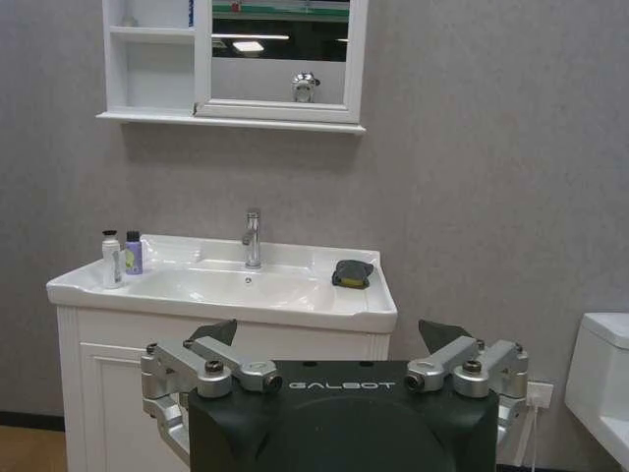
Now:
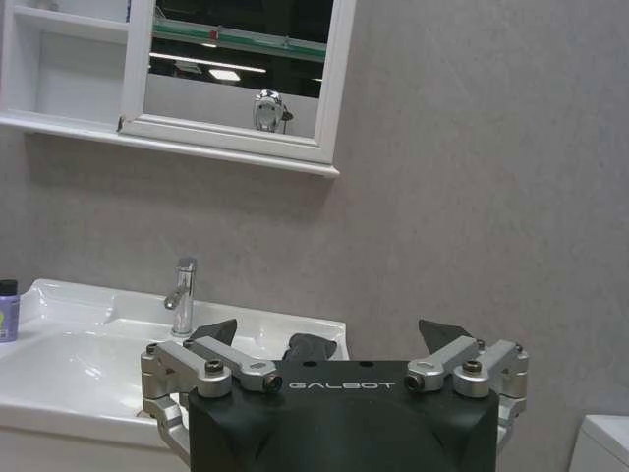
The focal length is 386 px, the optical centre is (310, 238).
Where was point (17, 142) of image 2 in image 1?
[116, 130]
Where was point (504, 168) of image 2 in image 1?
[505, 112]
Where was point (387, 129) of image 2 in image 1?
[403, 89]
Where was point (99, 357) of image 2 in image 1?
[198, 284]
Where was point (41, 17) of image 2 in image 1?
[129, 32]
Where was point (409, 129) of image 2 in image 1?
[421, 87]
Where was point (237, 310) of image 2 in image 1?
[292, 246]
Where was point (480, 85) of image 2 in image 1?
[480, 42]
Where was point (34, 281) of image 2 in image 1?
[140, 235]
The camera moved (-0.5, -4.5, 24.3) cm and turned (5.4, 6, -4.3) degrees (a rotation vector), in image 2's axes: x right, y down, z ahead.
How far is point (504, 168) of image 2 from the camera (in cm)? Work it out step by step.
In image 1: (505, 112)
Lens distortion: small
Corrected for the turn = (505, 112) rotated by (-5.4, -6, 4.3) degrees = (460, 168)
Parallax in x = 460 − 504 = -44 px
Pixels from centre = 460 − 310 = 150 px
Depth = (focal length × move right − pixels from centre × move ahead) / parallax = (386 × (-0.5) − 150 × 24.3) / (-44) = (-193 − 3645) / (-44) = -3838 / (-44) = 87.2 cm
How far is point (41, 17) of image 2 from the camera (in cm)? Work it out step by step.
In image 1: (129, 32)
Lens distortion: small
Corrected for the turn = (129, 32) rotated by (-5.4, -6, 4.3) degrees = (102, 53)
Parallax in x = 102 − 41 = 61 px
Pixels from centre = 102 − 310 = -208 px
Depth = (focal length × move right − pixels from centre × move ahead) / parallax = (386 × (-0.5) − (-208) × 24.3) / 61 = (-193 − (-5054.4)) / 61 = 4861.4 / 61 = 79.7 cm
